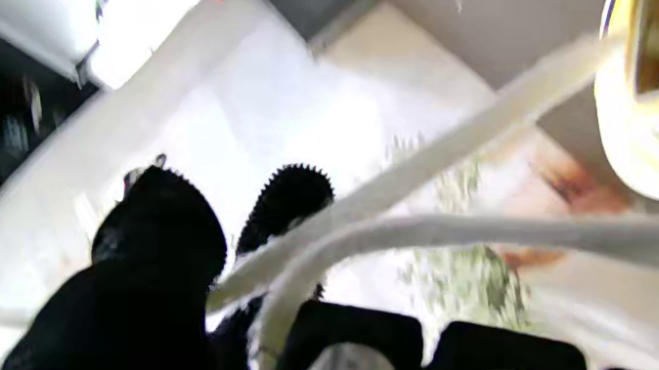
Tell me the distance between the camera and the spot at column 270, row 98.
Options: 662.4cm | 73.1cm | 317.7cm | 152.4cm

73.1cm

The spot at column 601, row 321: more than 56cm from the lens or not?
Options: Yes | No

No

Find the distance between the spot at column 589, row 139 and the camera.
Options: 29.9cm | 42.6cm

42.6cm

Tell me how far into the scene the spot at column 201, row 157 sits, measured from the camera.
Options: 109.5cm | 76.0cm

76.0cm

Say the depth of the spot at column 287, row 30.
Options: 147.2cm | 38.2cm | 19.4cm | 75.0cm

75.0cm

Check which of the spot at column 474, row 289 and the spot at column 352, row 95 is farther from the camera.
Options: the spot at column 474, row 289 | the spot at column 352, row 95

the spot at column 352, row 95

